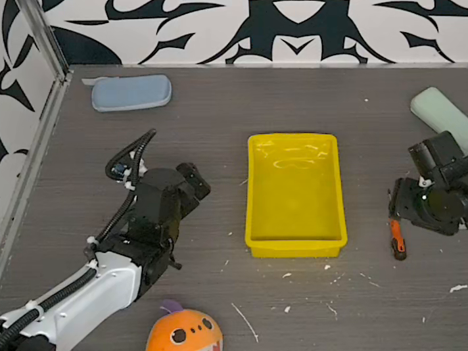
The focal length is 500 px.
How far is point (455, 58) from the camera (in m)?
1.27
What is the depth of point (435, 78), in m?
1.25
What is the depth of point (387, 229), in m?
0.96
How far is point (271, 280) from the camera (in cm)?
89.9
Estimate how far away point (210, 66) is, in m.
1.28
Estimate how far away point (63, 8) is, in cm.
114.4
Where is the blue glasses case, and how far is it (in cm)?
(130, 92), 114.6 cm
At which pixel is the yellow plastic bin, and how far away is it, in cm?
(295, 207), 99.3 cm
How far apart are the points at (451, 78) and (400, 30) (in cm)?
19.0
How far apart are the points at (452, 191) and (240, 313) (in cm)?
43.2
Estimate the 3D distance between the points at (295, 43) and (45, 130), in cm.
63.4
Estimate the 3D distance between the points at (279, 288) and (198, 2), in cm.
65.6
